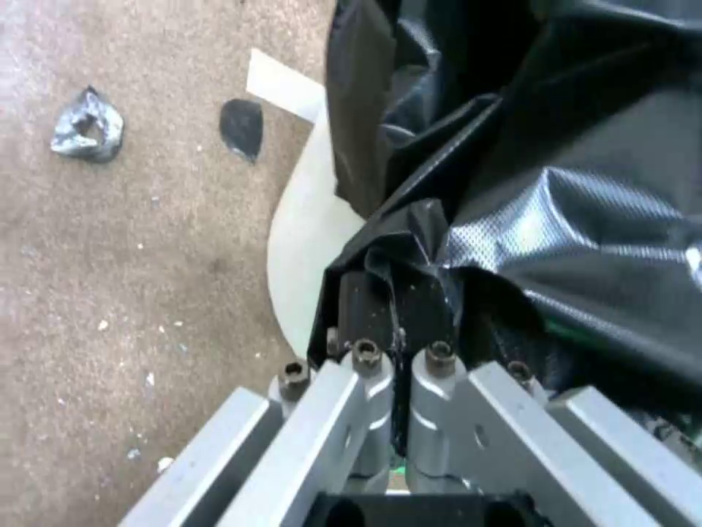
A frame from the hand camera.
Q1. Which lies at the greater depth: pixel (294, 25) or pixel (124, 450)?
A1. pixel (294, 25)

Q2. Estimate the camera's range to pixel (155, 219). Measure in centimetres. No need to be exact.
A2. 35

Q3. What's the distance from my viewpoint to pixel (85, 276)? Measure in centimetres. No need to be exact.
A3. 31

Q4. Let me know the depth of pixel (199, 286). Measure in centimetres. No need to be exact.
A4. 36

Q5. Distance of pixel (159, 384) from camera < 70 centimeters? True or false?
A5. true

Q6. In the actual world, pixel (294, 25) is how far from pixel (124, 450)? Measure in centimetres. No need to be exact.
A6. 43

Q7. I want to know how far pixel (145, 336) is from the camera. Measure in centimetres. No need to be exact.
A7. 33

